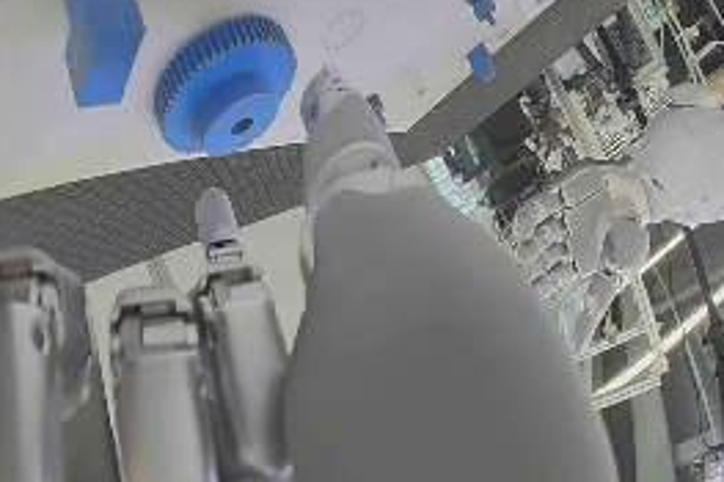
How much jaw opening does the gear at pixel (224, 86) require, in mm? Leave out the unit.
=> 56
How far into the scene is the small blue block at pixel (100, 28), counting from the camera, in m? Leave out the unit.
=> 0.065
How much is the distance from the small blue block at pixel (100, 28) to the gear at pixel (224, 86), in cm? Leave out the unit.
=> 6.4
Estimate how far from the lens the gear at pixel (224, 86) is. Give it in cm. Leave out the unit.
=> 12.8
